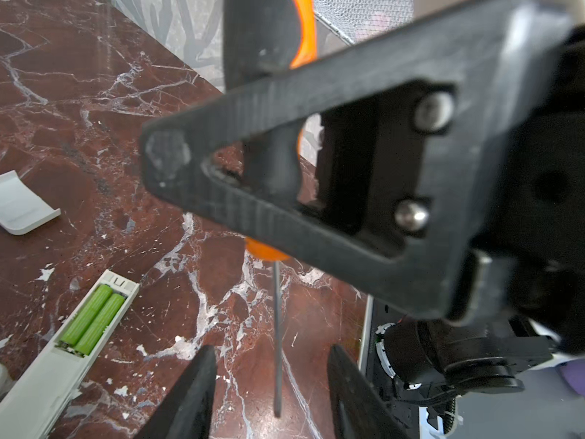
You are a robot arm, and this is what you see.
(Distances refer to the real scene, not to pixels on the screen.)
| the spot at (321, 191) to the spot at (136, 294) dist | 216 millimetres |
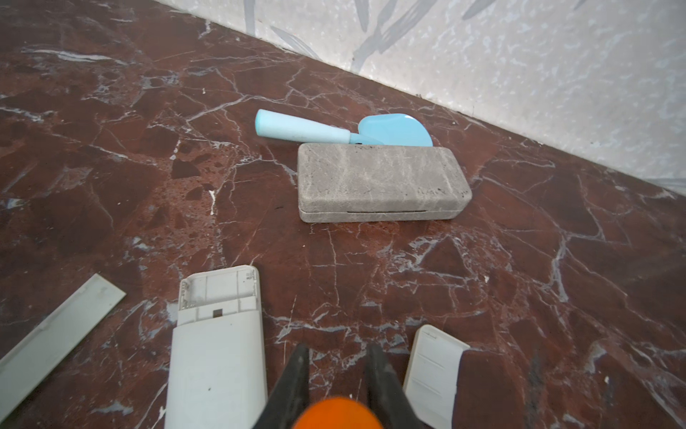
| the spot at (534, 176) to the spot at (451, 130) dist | 114 millimetres |
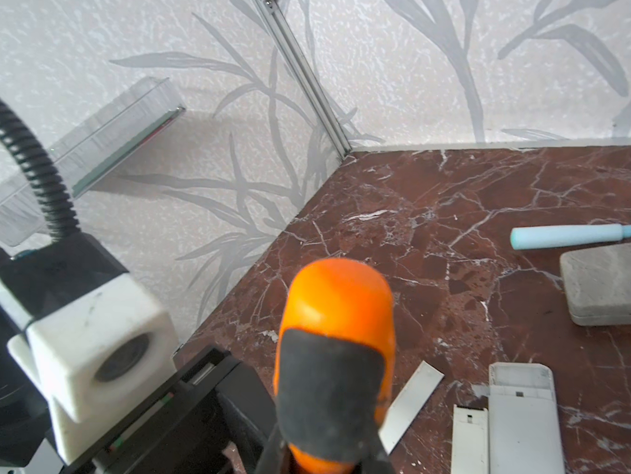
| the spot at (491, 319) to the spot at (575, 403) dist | 107 millimetres |
